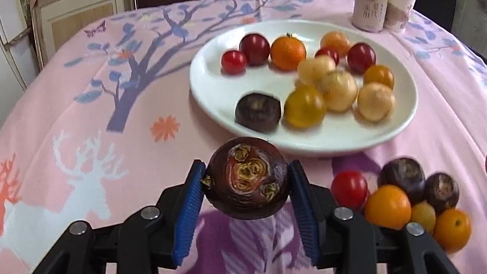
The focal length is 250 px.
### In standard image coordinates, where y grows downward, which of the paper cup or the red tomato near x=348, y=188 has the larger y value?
the red tomato

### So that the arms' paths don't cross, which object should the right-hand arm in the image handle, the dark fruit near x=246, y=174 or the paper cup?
the paper cup

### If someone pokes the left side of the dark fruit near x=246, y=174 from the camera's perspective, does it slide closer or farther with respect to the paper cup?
closer

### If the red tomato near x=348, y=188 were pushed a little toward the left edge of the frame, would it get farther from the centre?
no

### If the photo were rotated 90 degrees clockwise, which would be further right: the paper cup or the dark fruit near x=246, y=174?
the paper cup

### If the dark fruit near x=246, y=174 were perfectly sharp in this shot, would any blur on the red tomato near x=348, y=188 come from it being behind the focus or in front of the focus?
behind the focus

